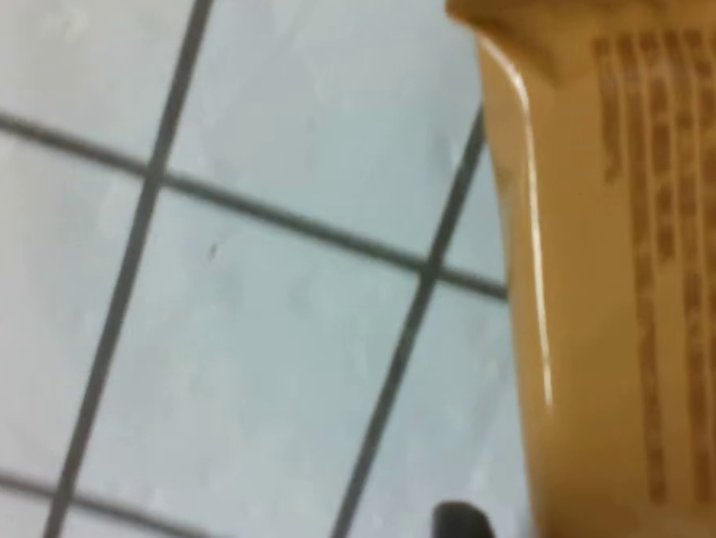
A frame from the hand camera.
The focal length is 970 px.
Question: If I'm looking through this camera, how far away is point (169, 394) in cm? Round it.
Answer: approximately 15 cm

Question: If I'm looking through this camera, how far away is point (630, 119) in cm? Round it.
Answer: approximately 13 cm

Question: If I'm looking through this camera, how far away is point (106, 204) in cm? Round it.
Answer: approximately 15 cm

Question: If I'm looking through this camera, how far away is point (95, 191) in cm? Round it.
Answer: approximately 15 cm

